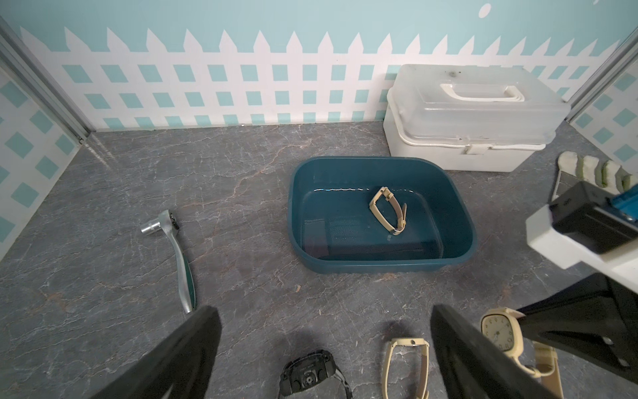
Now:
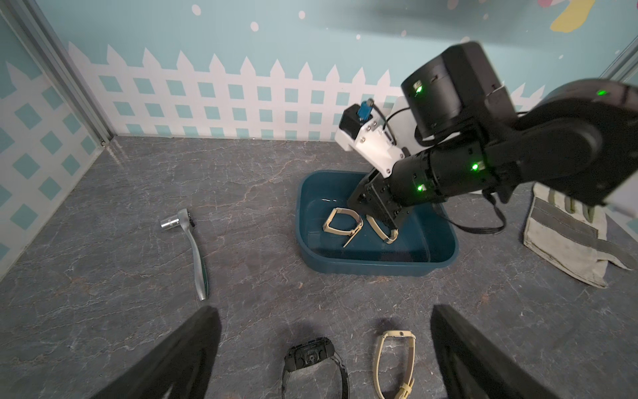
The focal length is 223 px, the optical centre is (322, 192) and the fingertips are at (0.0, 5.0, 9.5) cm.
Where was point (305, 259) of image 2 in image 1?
[302, 259]
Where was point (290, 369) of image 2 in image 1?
[286, 393]
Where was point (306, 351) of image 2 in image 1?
[303, 372]
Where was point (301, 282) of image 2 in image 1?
[298, 285]
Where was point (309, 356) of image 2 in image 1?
[306, 378]
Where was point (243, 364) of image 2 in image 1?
[236, 383]
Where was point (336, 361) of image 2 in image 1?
[338, 379]
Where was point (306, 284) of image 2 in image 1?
[304, 287]
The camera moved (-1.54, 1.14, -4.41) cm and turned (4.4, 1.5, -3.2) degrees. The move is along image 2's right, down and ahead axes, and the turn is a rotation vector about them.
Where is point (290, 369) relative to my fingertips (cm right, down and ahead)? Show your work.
Match in image 1: (286, 393)
Lens distortion: small
Corrected for the turn = (286, 393) rotated by (-4.4, -1.5, 3.2) degrees = (264, 425)
Parallax in y = 425 - 369 = 56 px
Pixels from centre = 425 - 192 = 233 px
Depth = (focal length * move down - pixels from centre * move ahead) / parallax = (223 * 1.14 - 233 * (-4.41)) / 56 = (254.22 - (-1027.53)) / 56 = 1281.75 / 56 = 22.9 cm
Right of the camera: about -3.2 cm
Down from the camera: about 17.0 cm
Offset = (right, down, depth) - fingertips = (-3.2, 17.0, 22.9) - (0.0, 5.0, 9.5) = (-3.2, 12.0, 13.4) cm
Between the fingers? no
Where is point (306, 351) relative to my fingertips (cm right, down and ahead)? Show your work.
Match in image 1: (303, 372)
Lens distortion: small
Corrected for the turn = (303, 372) rotated by (-4.4, -1.5, 3.2) degrees = (284, 401)
Parallax in y = 401 - 351 = 50 px
Pixels from centre = 401 - 192 = 209 px
Depth = (focal length * move down - pixels from centre * move ahead) / parallax = (223 * 1.14 - 209 * (-4.41)) / 50 = (254.22 - (-921.69)) / 50 = 1175.91 / 50 = 23.5 cm
Right of the camera: about -1.7 cm
Down from the camera: about 15.6 cm
Offset = (right, down, depth) - fingertips = (-1.7, 15.6, 23.5) - (0.0, 5.0, 9.5) = (-1.7, 10.6, 14.0) cm
Between the fingers? no
